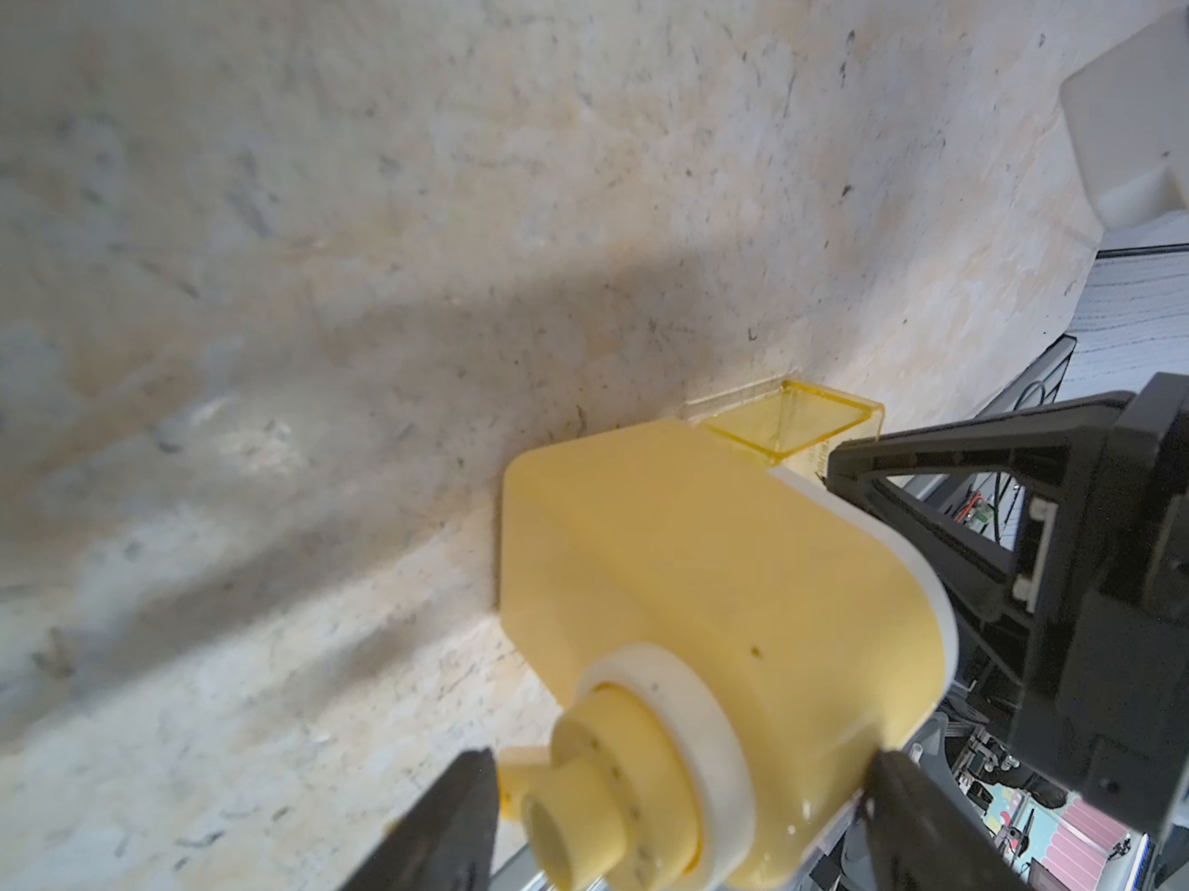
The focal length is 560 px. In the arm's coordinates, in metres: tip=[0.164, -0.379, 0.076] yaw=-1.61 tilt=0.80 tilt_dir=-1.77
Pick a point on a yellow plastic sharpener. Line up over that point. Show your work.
Yellow plastic sharpener: at (713, 577)
Where the gripper would land: (530, 621)
Gap right in the image ≈ 0.015 m
Gap up in the image ≈ 0.027 m
Image right, in the arm's axes = (cos(yaw), sin(yaw)) = (cos(-1.61), sin(-1.61)) = (-0.039, -0.999)
Image up, in the arm's axes = (-sin(yaw), cos(yaw)) = (0.999, -0.039)
Move = gap right × image right + gap up × image up = 0.015 × (-0.039, -0.999) + 0.027 × (0.999, -0.039) = (0.026, -0.016) m
Goal = tip + move = (0.164, -0.379) + (0.026, -0.016) = (0.190, -0.395) m
Distance to move = √(0.026² + (-0.016)²) = 0.031 m
Lined up already (within 0.02 m)? 0.031 ≥ 0.02, so no
